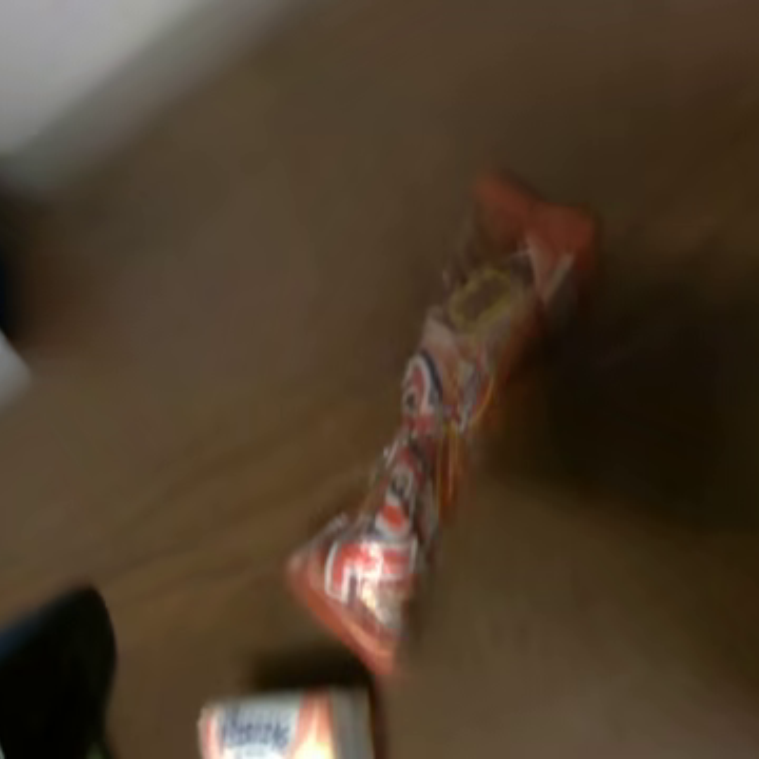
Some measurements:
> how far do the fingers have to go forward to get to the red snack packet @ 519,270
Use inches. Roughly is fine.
roughly 8 inches
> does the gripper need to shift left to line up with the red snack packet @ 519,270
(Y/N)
N
